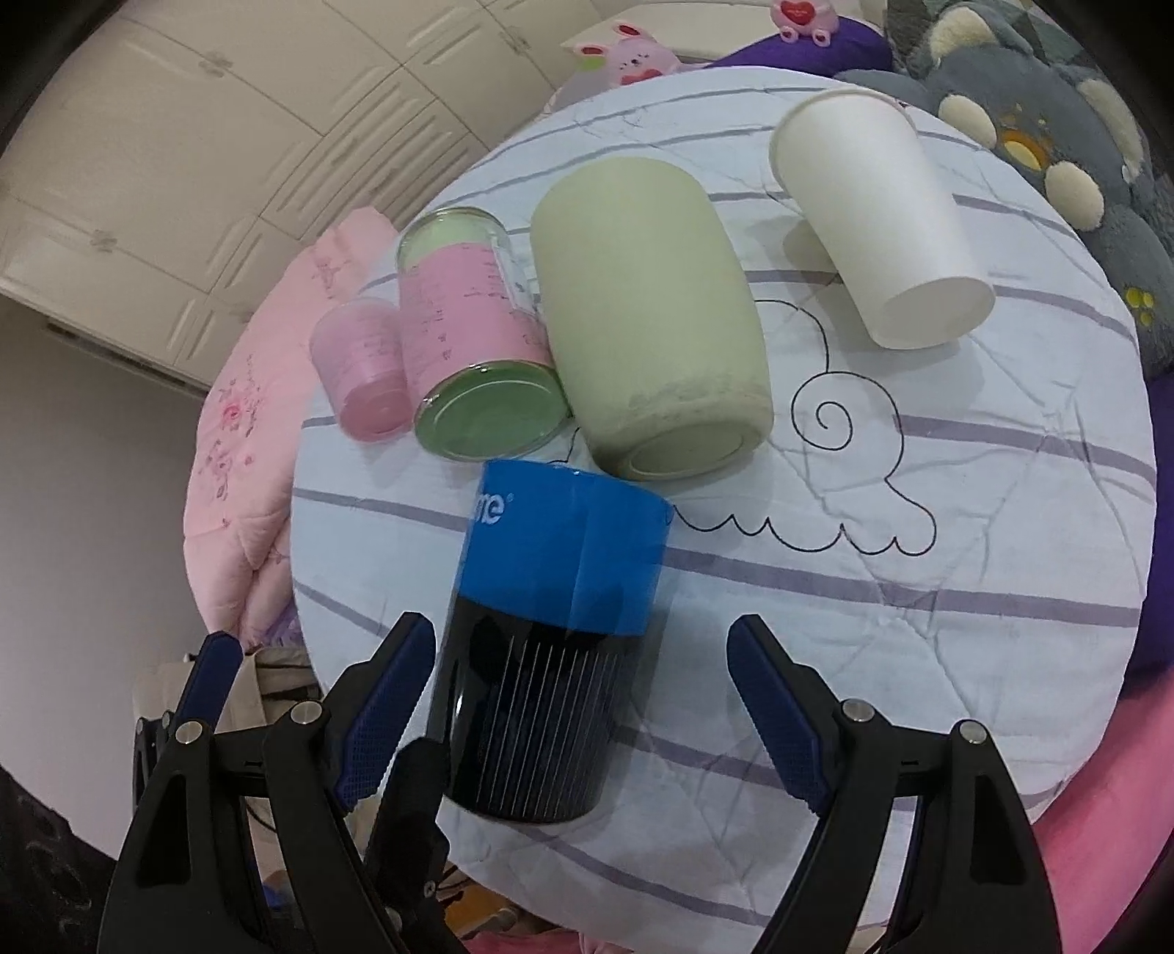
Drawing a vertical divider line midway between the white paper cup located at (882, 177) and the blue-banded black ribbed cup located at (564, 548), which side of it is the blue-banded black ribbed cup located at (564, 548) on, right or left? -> left
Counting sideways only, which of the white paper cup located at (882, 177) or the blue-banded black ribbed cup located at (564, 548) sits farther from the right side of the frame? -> the blue-banded black ribbed cup
